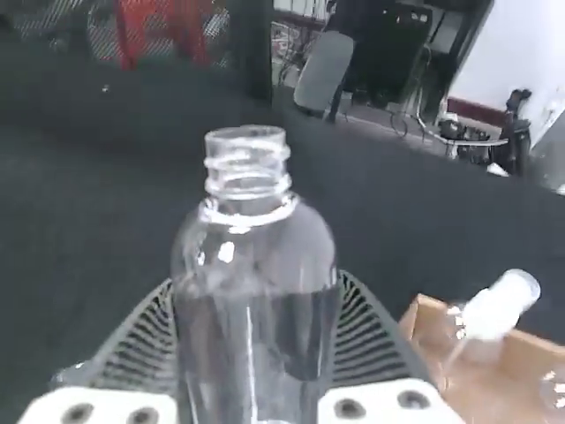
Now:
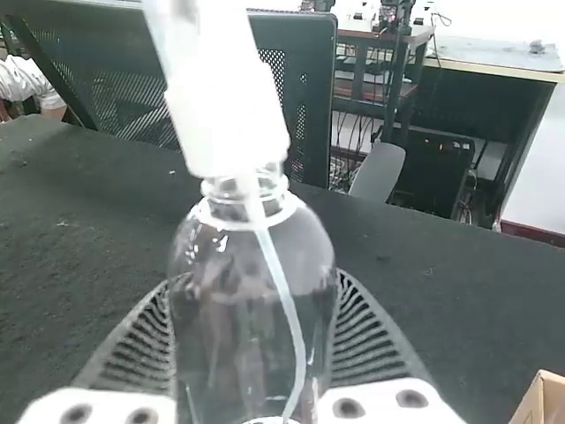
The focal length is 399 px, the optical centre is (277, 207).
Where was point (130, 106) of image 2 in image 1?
[48, 2]
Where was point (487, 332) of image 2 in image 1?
[393, 251]
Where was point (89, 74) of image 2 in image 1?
out of view
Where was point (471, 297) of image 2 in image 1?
[385, 219]
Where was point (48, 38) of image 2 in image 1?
out of view
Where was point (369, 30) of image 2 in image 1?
out of view
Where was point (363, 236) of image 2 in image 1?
[298, 161]
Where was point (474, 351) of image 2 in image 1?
[379, 268]
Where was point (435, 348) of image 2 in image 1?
[349, 267]
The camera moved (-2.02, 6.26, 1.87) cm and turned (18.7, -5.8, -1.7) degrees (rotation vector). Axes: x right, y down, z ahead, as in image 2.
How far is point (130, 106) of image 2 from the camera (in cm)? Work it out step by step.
Match in image 1: (48, 2)
Lens distortion: small
Corrected for the turn = (48, 2) rotated by (-18.7, 5.8, 1.7) degrees = (122, 148)
Shift in y = 148 - 106 = 42 px
Pixels from centre = 148 - 207 = -59 px
Depth = (focal length * move down - pixels from centre * move ahead) / shift = (399 * 6.26 - (-59) * 1.87) / 42 = (2497.74 - (-110.33)) / 42 = 2608.07 / 42 = 62.1 cm
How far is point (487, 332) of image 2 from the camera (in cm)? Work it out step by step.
Match in image 1: (393, 251)
Lens distortion: small
Corrected for the turn = (393, 251) rotated by (-18.7, 5.8, 1.7) degrees = (449, 403)
Shift in y = 403 - 332 = 71 px
Pixels from centre = 403 - 207 = 196 px
Depth = (focal length * move down - pixels from centre * move ahead) / shift = (399 * 6.26 - 196 * 1.87) / 71 = (2497.74 - 366.52) / 71 = 2131.22 / 71 = 30.0 cm
